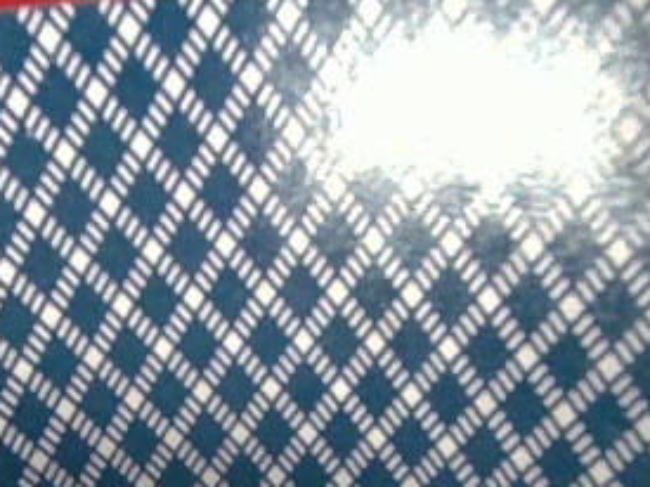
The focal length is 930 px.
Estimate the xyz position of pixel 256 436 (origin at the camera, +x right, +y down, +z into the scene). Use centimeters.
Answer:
(-0.4, 1.2, 5.6)

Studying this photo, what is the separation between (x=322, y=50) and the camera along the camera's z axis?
0.052 metres

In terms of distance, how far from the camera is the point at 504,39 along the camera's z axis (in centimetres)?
5.2

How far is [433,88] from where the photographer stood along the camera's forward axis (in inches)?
2.05

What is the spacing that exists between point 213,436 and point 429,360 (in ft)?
0.045

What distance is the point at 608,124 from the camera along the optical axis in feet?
0.173

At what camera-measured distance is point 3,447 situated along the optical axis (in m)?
0.054

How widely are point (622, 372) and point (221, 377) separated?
23mm

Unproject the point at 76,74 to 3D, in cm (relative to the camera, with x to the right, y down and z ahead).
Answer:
(-1.4, -0.9, 5.1)

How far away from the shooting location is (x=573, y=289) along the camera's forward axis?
5.4 centimetres

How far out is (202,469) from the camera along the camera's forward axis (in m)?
0.056

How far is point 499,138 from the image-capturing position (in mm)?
53

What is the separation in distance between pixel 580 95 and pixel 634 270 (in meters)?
0.010

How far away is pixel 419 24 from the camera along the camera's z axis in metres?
0.052

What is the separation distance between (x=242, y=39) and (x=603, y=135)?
2.0 centimetres

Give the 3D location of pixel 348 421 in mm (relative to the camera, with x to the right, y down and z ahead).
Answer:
(1, 11, 56)

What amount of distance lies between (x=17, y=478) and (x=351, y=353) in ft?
0.072
